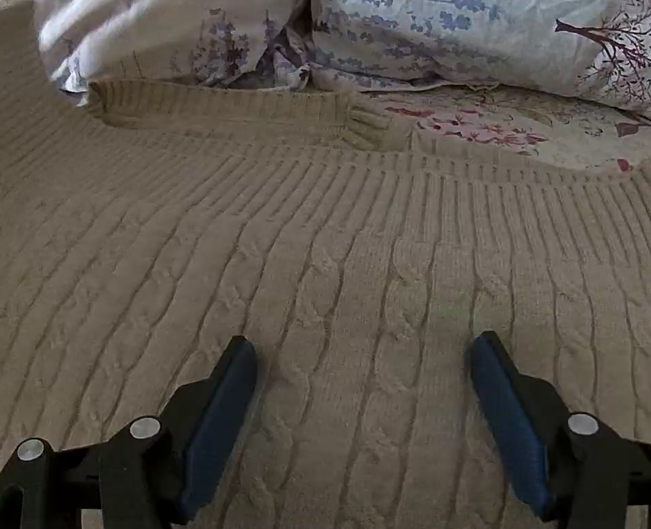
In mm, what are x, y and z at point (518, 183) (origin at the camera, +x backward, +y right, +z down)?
(-174, 86, -36)

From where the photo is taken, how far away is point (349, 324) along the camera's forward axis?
125 millimetres

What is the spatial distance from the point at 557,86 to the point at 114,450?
283mm

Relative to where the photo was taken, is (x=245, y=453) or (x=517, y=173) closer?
(x=245, y=453)

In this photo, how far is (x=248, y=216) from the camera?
6.35 inches

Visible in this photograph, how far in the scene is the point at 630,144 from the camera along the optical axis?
0.685 feet

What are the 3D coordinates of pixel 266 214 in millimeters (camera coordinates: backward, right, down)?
(-163, -23, -19)

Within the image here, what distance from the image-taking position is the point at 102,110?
242 millimetres

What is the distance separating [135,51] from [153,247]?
0.155 meters

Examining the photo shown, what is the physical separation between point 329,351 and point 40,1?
0.961ft

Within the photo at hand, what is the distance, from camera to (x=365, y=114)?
0.691ft

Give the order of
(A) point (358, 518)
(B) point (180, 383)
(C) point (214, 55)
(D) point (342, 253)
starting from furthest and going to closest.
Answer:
(C) point (214, 55)
(D) point (342, 253)
(B) point (180, 383)
(A) point (358, 518)

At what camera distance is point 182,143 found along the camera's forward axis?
21.3cm

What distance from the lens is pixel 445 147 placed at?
19.5 cm

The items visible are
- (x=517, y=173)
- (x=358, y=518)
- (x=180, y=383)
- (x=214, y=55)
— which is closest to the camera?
(x=358, y=518)

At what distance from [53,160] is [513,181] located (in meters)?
0.240

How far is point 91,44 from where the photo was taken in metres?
0.219

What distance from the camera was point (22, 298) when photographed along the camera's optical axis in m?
0.129

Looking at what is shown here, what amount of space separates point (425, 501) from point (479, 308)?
6.2cm

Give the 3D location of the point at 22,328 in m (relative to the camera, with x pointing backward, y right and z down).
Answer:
(-0.121, -0.108, 0.024)

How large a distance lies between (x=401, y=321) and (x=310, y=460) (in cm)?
4.9

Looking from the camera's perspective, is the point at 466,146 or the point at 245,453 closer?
the point at 245,453

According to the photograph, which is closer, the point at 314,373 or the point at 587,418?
the point at 587,418
